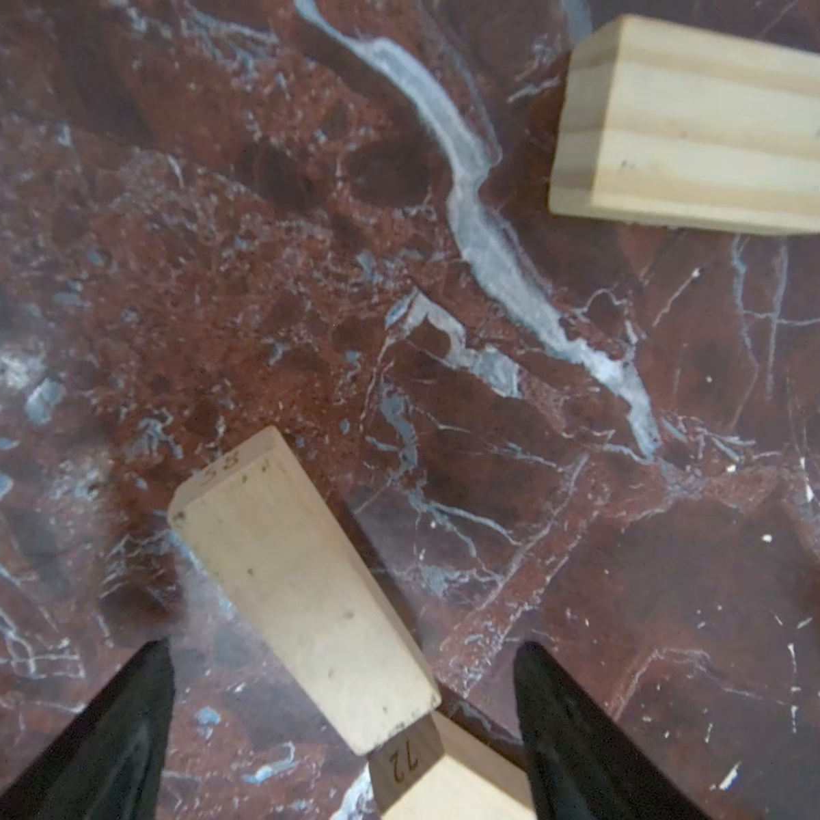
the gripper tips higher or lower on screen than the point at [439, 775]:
higher
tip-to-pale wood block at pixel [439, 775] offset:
right: 2 centimeters; down: 5 centimeters; forward: 1 centimeter
